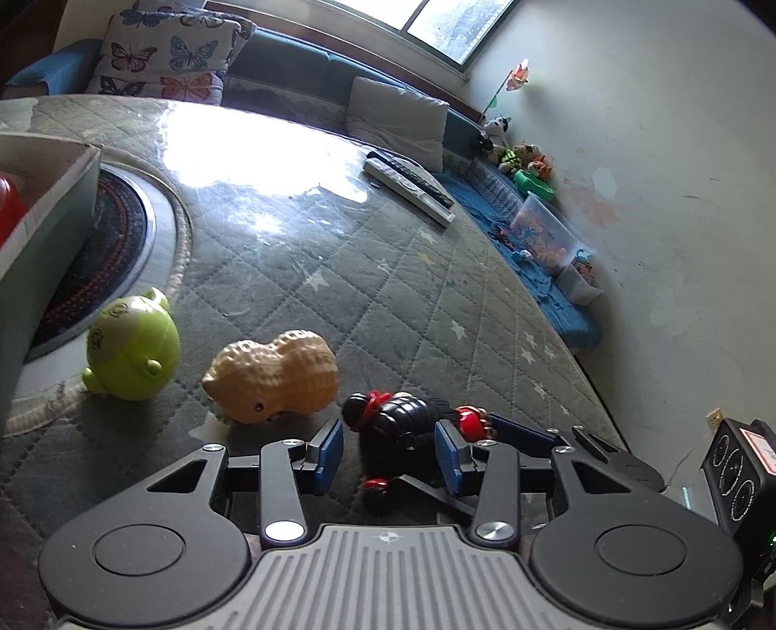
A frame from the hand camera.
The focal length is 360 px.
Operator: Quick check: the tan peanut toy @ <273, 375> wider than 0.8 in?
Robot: yes
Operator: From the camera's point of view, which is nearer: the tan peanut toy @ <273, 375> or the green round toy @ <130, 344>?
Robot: the green round toy
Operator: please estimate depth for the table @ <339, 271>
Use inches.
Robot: 12.1 in
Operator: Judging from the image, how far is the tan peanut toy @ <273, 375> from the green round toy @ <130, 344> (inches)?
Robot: 2.8 in
